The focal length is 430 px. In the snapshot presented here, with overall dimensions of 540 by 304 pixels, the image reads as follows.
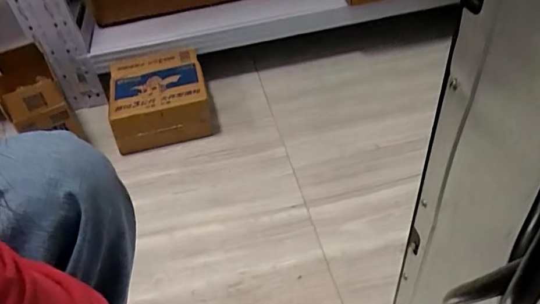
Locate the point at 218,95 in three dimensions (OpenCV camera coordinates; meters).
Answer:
(-0.126, -0.139, 1.046)

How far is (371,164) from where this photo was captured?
819mm

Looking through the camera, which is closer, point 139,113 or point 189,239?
point 189,239

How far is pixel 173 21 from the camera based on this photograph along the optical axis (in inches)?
42.24

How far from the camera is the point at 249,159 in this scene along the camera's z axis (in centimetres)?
86.6

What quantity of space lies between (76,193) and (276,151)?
0.574 m

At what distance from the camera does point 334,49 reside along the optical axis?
42.88 inches

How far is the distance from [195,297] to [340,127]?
452mm

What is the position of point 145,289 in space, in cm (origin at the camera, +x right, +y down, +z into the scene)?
(-19.4, 21.4, 66.4)

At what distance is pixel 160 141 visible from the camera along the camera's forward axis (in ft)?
2.965

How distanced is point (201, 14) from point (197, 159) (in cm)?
41.2

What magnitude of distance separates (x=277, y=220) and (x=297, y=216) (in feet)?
0.118

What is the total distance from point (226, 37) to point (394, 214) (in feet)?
1.855

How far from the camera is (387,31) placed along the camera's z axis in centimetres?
107.0

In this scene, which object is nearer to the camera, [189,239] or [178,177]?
[189,239]

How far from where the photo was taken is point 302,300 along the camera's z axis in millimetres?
626

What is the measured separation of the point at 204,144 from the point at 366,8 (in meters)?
0.495

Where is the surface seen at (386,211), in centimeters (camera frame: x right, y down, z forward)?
(19.8, 10.1, 72.5)

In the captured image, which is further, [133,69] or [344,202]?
[133,69]

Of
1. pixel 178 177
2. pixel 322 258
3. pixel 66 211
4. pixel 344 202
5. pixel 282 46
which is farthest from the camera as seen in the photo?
pixel 282 46

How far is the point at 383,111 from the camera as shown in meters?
0.911

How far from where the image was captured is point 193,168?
85.0 centimetres

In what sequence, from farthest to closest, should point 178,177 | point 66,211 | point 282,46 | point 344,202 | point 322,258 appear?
point 282,46 > point 178,177 > point 344,202 > point 322,258 > point 66,211
